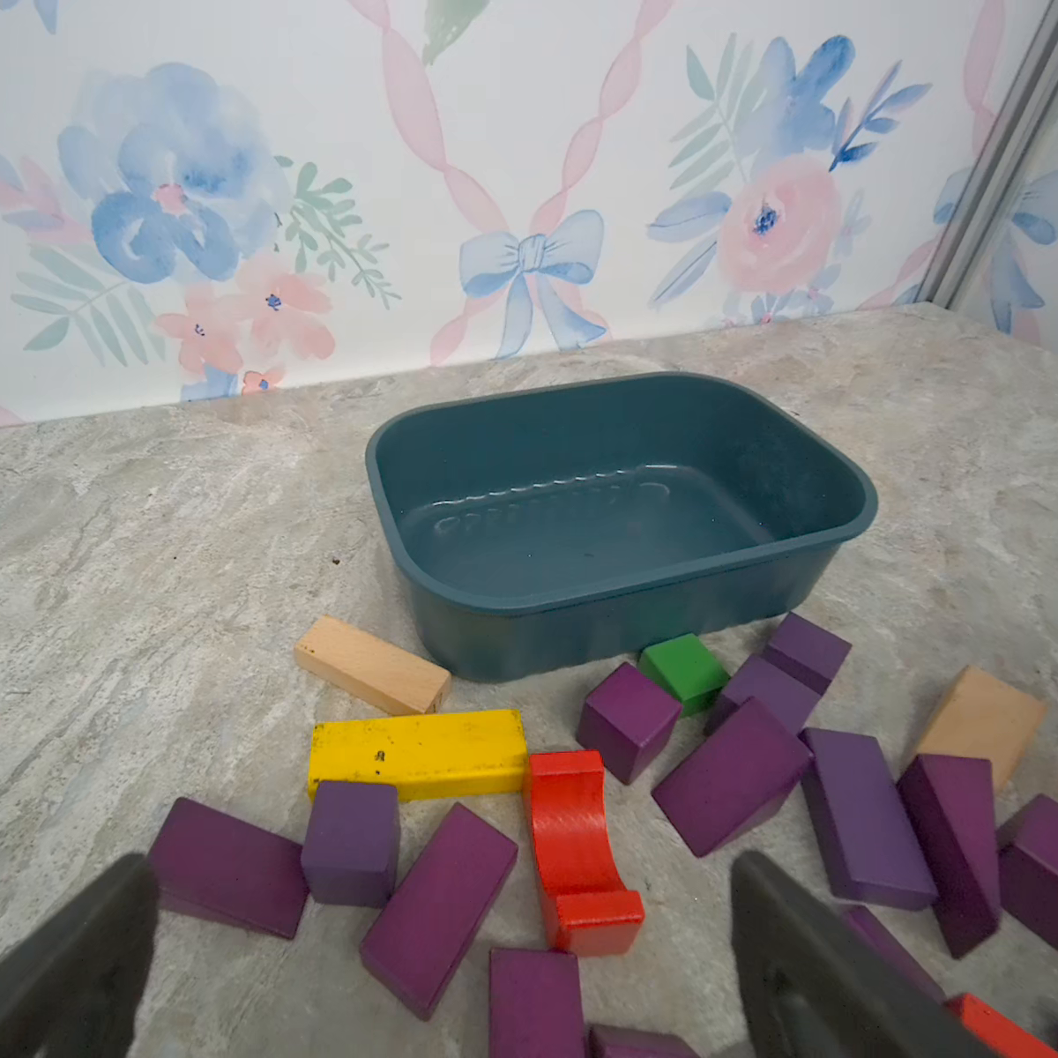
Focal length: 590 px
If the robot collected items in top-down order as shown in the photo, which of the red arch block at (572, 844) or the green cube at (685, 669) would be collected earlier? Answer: the green cube
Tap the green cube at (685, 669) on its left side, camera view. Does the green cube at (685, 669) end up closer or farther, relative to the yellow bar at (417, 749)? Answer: farther
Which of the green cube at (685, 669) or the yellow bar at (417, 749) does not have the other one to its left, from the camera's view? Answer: the yellow bar
